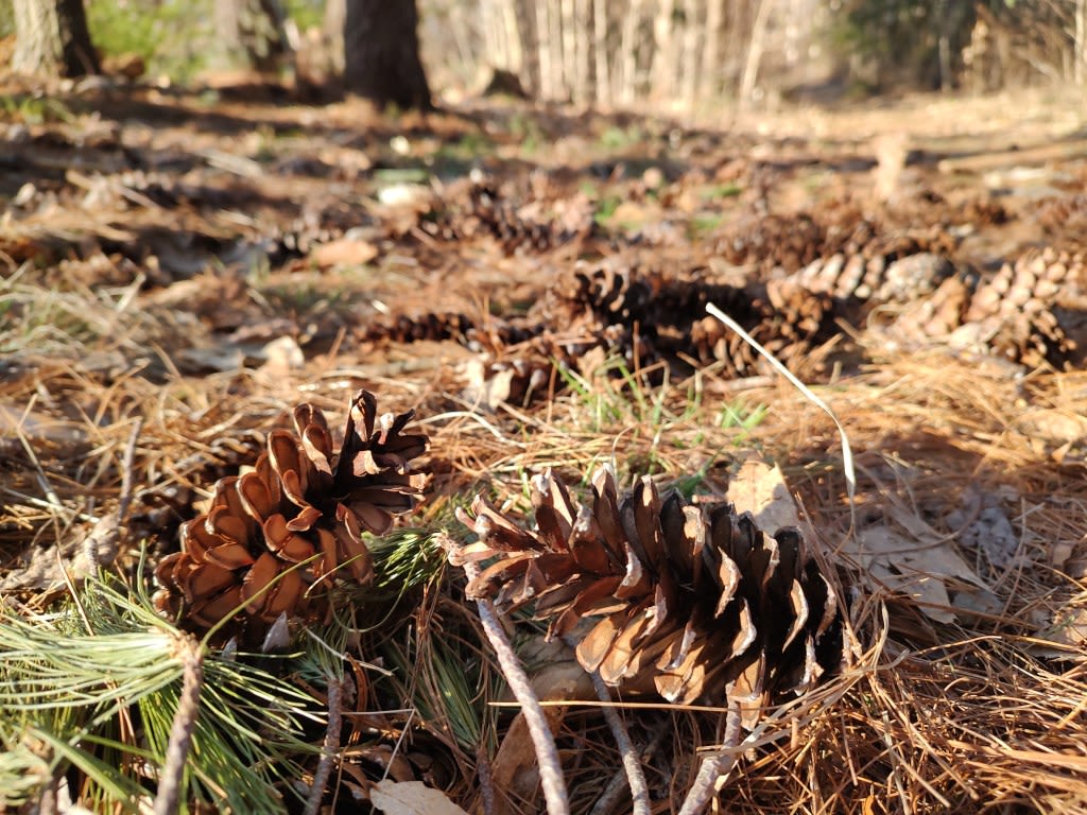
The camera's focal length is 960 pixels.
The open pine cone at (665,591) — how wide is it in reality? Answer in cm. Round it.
The open pine cone at (665,591): about 6 centimeters.
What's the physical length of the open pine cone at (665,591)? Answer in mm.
Looks like 120 millimeters.
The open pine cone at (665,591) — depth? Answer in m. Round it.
It's roughly 0.28 meters from the lens.
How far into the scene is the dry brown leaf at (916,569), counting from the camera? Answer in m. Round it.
Close to 0.35 meters.
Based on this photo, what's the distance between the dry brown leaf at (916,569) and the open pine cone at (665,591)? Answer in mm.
Just about 121 millimeters.
